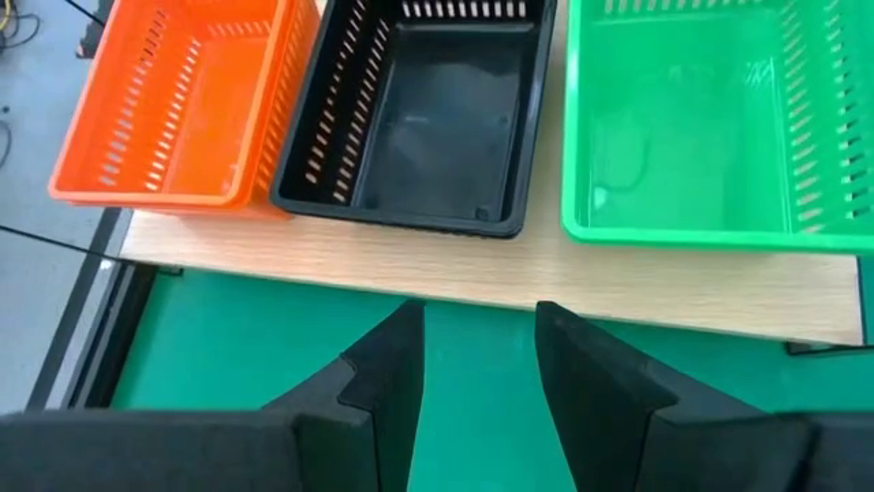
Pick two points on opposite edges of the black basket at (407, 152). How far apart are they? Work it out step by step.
Physical size ≈ 11.5 cm
Edges: (300, 91), (538, 120)
Apparent size = √((538 − 300)² + (120 − 91)²) = 240 px
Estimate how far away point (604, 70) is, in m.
0.24
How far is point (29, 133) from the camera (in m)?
1.58
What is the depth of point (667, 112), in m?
0.22
